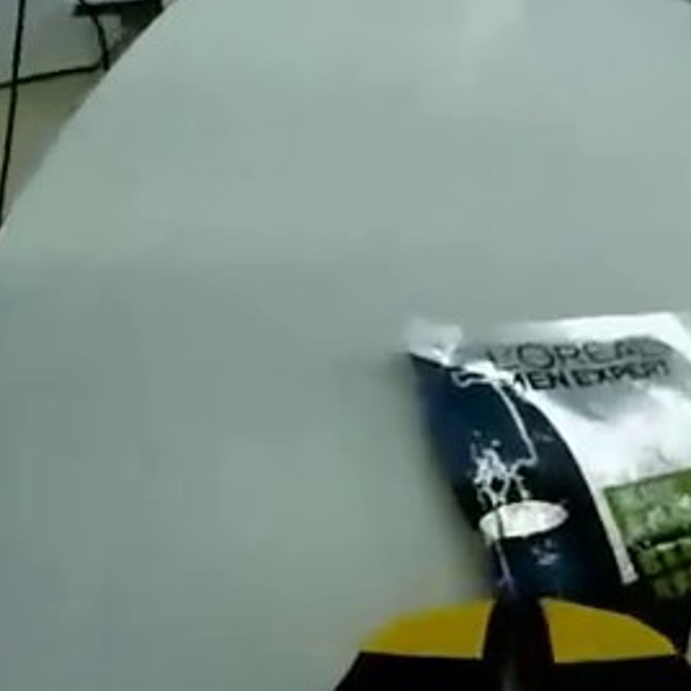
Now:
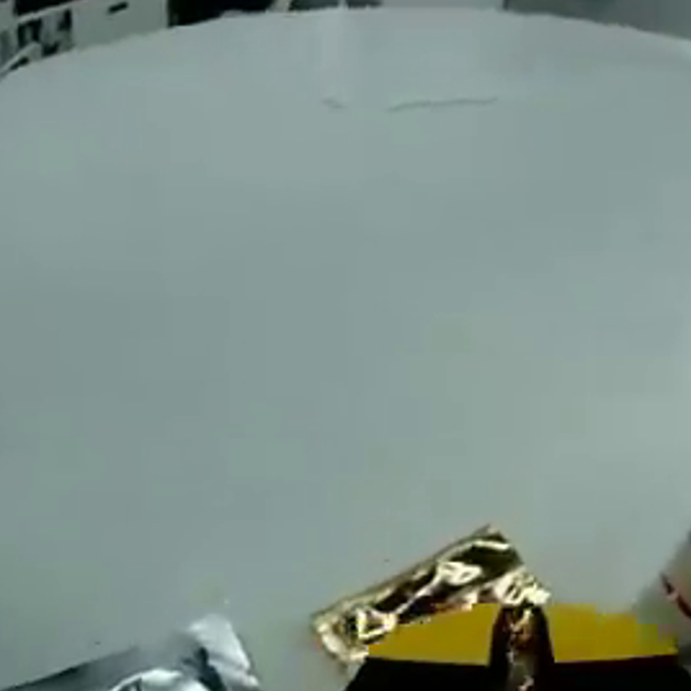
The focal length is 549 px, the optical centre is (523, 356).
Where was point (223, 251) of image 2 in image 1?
[595, 114]
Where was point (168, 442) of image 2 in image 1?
[607, 208]
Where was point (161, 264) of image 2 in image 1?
[548, 105]
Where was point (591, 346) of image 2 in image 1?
out of view
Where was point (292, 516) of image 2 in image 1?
out of view
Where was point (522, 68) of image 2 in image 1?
out of view
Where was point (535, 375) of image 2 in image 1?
out of view
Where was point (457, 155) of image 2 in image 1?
out of view
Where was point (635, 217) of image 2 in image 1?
out of view
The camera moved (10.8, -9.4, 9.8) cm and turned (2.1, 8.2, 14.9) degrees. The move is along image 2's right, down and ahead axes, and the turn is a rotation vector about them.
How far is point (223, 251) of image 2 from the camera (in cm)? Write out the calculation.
In image 1: (595, 114)
Lens distortion: too large to triangulate
Estimated depth ≈ 24.0 cm
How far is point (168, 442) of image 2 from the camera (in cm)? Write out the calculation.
In image 1: (607, 208)
Lens distortion: too large to triangulate
Estimated depth ≈ 15.9 cm
